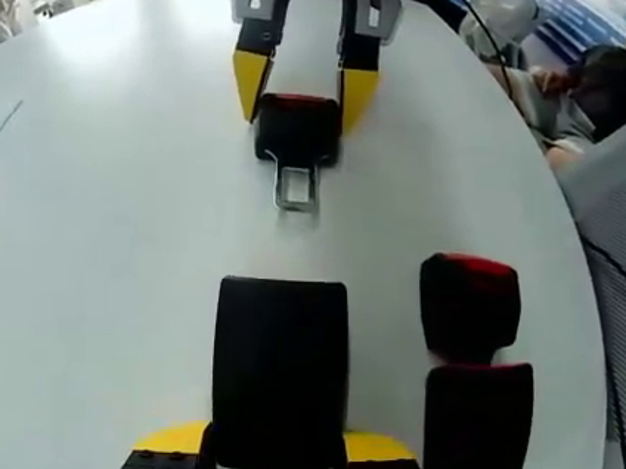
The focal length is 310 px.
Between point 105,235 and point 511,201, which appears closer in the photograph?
point 105,235

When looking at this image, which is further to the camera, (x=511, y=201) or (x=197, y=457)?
(x=511, y=201)

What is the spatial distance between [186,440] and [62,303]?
107 millimetres

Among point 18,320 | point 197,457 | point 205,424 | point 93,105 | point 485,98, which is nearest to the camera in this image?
point 197,457

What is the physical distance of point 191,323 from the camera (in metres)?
0.130

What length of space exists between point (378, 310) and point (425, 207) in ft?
0.253

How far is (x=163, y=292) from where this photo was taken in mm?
134

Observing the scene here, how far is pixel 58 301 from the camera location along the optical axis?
0.396 ft

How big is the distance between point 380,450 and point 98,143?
241mm

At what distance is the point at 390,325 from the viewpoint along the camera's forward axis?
0.144 meters

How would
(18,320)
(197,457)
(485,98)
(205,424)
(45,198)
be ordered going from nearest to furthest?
1. (197,457)
2. (205,424)
3. (18,320)
4. (45,198)
5. (485,98)

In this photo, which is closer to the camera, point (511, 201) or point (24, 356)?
point (24, 356)

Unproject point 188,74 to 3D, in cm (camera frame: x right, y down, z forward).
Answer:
(-10.0, -14.2, 22.9)

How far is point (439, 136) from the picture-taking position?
22.8cm

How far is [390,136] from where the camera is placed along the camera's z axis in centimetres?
21.5

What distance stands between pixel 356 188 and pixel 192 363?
0.131 metres

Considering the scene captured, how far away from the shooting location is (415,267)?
0.536 ft

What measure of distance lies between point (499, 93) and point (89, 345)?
458mm

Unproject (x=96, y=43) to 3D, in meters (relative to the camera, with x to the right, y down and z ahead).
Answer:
(-0.255, -0.260, 0.272)

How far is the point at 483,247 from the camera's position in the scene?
0.180 m

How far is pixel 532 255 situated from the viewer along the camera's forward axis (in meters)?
0.187

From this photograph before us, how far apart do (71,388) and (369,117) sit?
25.5cm

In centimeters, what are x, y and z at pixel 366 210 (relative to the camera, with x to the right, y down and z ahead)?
(3.1, -1.4, 17.7)
